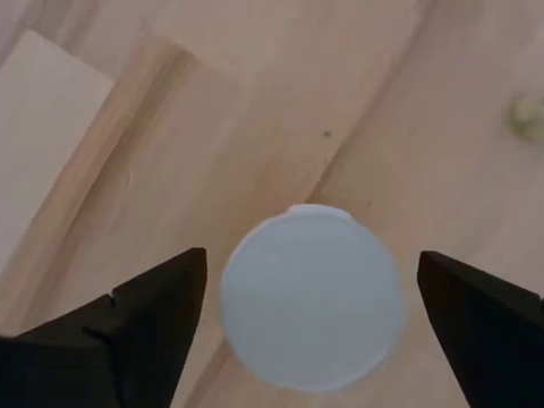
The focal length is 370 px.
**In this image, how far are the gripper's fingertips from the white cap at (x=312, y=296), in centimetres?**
about 1.8 centimetres

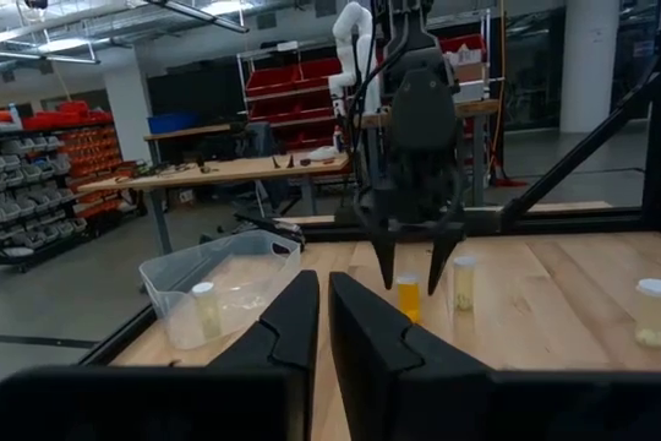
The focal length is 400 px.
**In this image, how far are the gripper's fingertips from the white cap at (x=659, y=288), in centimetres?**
about 41.6 centimetres

